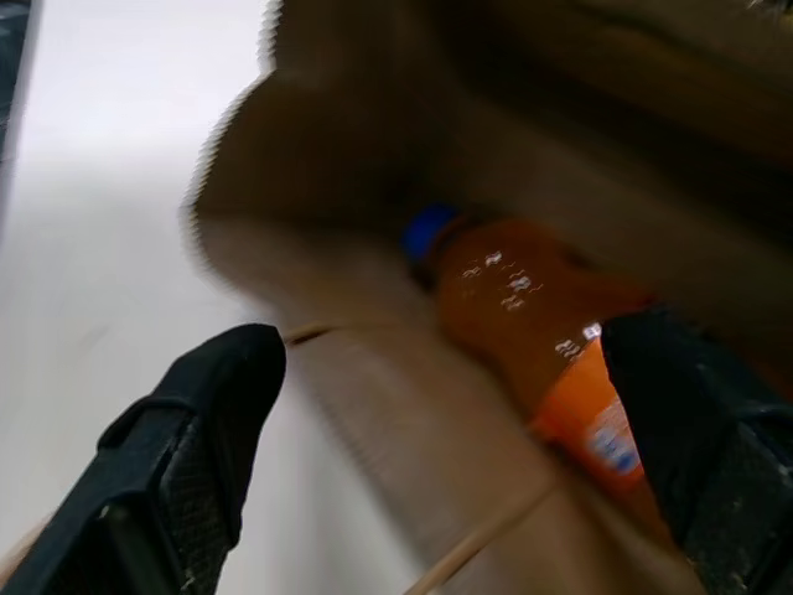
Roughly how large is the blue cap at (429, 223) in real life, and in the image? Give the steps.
Real size ≈ 2.5 cm
Endpoints: (406, 253), (445, 205)
Apparent size = √((445 - 406)² + (253 - 205)²) = 62 px
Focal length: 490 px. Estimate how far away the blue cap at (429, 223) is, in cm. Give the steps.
Distance from the camera = focal length × real size / apparent size = 490 × 2.5 / 62 = 19.8 cm
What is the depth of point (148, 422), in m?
0.065
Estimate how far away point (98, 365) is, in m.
0.189
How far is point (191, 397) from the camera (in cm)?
6.7
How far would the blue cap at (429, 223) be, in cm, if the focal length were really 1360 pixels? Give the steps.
Distance from the camera = focal length × real size / apparent size = 1360 × 2.5 / 62 = 54.8 cm
